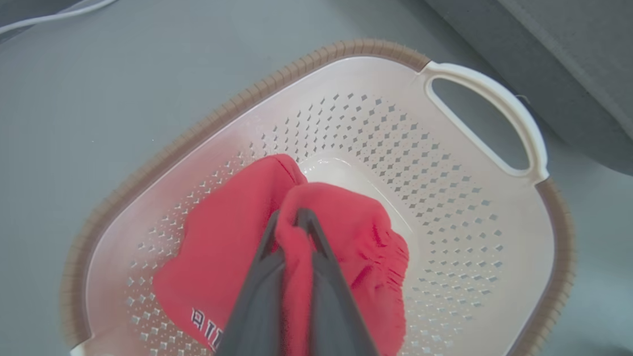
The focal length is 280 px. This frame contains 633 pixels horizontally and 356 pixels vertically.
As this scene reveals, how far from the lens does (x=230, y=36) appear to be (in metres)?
0.389

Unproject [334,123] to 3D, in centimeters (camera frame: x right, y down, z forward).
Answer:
(1.8, -5.3, 27.4)

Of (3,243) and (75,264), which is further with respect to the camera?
(3,243)

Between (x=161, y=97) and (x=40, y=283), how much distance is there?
0.249m

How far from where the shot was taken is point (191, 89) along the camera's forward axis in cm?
35.2

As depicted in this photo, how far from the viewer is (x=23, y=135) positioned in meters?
0.299

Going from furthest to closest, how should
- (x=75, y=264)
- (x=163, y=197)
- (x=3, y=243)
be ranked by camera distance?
(x=3, y=243)
(x=163, y=197)
(x=75, y=264)

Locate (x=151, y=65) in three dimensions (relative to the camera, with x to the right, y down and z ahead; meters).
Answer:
(-0.215, -0.147, 0.354)

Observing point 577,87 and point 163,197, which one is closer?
point 163,197

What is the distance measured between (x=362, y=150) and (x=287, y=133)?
84 mm

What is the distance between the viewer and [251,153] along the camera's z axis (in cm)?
24.4

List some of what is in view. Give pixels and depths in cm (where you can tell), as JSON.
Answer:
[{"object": "cream perforated plastic basket", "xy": [446, 196], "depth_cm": 25.4}, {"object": "grey floor", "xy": [49, 122], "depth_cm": 30.9}, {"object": "bright red soft fabric clothing", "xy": [219, 252]}]

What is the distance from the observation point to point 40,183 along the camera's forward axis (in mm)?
287

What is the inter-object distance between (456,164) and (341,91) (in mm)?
112

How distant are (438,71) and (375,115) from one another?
0.069 m

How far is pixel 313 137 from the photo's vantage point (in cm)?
28.8

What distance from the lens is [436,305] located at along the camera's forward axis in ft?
0.772

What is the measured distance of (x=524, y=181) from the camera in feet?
0.654
